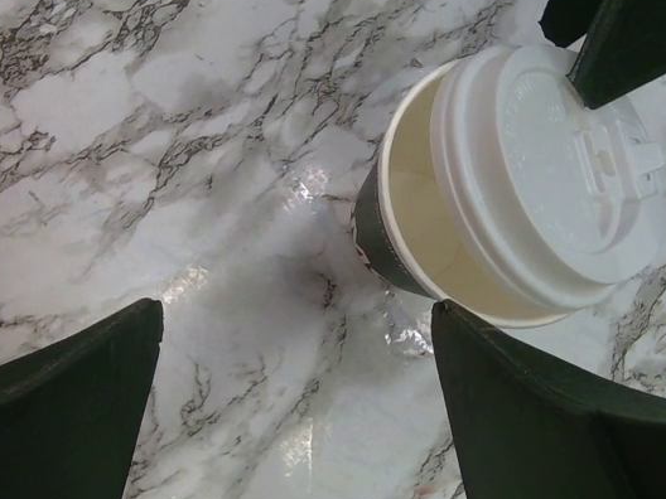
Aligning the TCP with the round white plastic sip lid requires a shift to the right.
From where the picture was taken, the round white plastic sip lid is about 143 millimetres away.
